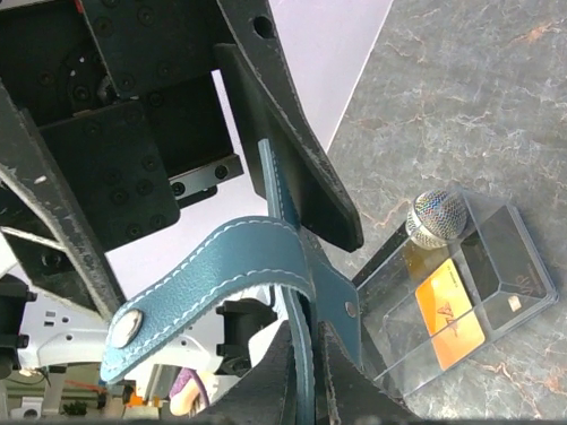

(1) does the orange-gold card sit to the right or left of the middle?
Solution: right
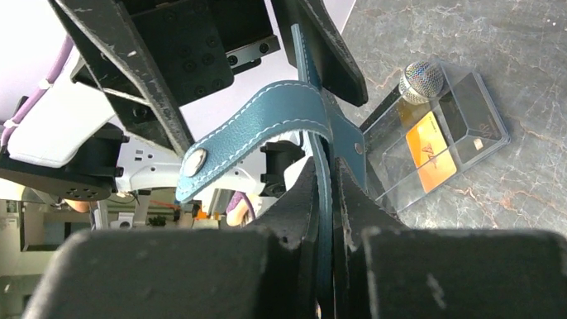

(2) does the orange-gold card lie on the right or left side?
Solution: right
